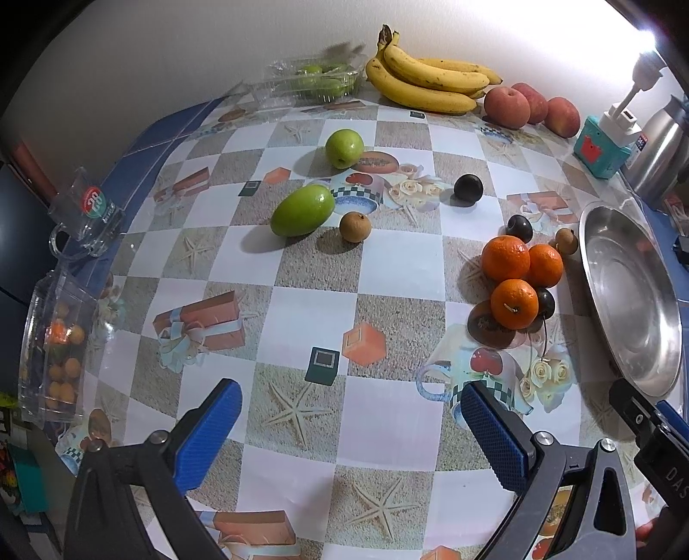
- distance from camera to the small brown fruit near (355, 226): 197 millimetres
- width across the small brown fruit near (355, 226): 25 millimetres
